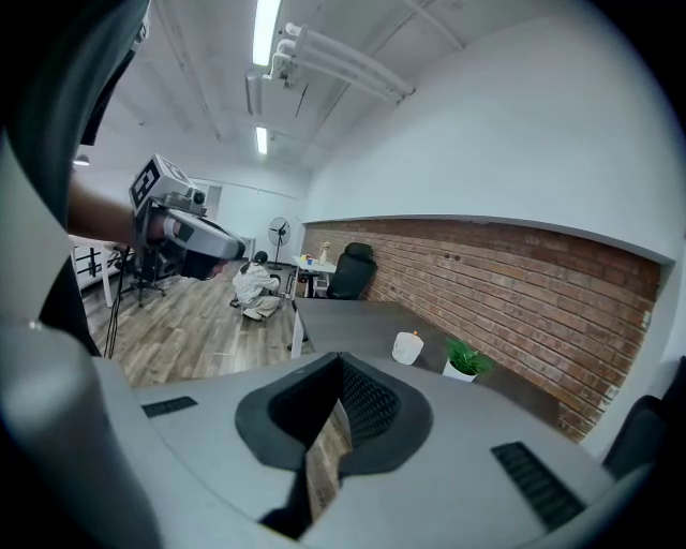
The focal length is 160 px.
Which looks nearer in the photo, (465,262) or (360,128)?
(465,262)

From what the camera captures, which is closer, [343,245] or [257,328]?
[257,328]

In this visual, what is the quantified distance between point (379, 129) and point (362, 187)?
2.404 ft

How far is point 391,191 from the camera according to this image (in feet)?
4.06

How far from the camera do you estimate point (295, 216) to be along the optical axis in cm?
423.4

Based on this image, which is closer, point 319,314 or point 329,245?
point 319,314

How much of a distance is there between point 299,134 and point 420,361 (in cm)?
385.4

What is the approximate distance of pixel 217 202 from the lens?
393.3cm

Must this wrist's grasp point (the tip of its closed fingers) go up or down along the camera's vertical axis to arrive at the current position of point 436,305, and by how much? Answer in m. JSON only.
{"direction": "down", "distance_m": 0.134}

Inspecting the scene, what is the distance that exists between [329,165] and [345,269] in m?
2.40

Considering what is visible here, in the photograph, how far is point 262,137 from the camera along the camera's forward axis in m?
2.31

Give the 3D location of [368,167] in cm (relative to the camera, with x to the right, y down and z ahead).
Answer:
(27.7, -119.9, 159.5)

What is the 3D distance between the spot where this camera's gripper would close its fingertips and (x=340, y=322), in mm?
665

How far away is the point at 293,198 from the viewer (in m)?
4.10

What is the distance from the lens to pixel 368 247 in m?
1.57

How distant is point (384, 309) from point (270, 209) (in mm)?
4155

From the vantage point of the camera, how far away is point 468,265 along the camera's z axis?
79.5cm

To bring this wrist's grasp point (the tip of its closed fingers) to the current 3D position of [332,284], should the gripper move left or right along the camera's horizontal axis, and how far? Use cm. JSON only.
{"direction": "left", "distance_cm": 10.8}

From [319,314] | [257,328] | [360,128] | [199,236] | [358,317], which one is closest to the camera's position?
[199,236]

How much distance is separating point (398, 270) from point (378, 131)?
159.4 centimetres

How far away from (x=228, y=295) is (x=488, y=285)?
2919mm

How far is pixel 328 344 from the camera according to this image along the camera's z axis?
560 mm

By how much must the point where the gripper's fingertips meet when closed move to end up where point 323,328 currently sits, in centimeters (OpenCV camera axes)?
(-7.7, 16.9, 55.6)

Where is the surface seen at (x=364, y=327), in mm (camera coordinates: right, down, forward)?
(104, 245, 747)

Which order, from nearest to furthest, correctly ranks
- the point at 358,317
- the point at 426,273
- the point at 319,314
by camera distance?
the point at 319,314, the point at 358,317, the point at 426,273

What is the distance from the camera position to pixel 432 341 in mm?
731

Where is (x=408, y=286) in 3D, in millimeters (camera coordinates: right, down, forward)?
(496, 82, 1175)
